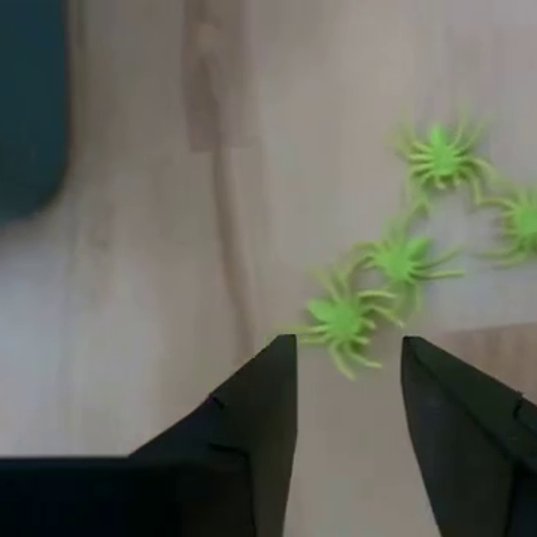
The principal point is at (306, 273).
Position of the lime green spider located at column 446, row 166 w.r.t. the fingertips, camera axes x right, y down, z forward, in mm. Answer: 30, -50, 30
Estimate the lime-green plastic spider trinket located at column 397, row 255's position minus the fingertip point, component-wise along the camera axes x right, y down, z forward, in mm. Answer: 16, -24, 30
